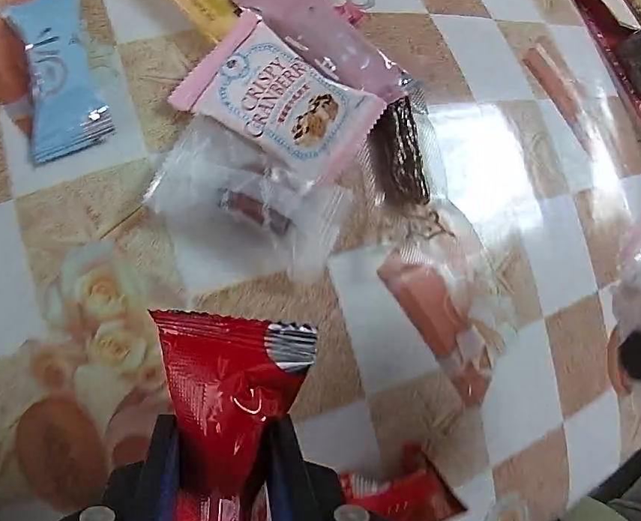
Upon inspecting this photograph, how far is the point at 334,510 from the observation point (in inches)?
3.04

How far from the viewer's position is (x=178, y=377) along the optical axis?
0.103 m

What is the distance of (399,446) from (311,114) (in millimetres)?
157

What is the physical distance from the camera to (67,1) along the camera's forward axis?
0.596 ft

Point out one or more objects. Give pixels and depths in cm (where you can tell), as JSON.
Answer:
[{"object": "blue packet", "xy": [55, 76], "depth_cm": 16.9}, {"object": "red snack packet", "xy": [232, 396], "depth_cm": 10.2}, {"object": "dark bar", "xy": [400, 154], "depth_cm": 22.4}, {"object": "clear wrapped candy", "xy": [255, 200]}]

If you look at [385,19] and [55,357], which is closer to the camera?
[55,357]

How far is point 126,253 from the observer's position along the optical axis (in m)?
0.179

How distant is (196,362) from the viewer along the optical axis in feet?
0.339

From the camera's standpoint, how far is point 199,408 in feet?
0.332

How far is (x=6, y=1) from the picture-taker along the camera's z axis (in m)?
0.176

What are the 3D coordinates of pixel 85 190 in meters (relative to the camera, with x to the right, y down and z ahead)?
(-0.099, -0.032, 0.177)

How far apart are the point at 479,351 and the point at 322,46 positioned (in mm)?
170

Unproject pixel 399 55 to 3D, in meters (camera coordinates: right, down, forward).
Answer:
(0.049, -0.117, 0.245)

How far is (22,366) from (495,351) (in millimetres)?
232

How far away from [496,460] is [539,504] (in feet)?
0.177

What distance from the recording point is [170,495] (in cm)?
8.7

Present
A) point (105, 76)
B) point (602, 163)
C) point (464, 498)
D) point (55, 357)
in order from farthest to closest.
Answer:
point (602, 163) > point (464, 498) > point (105, 76) > point (55, 357)

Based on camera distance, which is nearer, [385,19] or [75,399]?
[75,399]
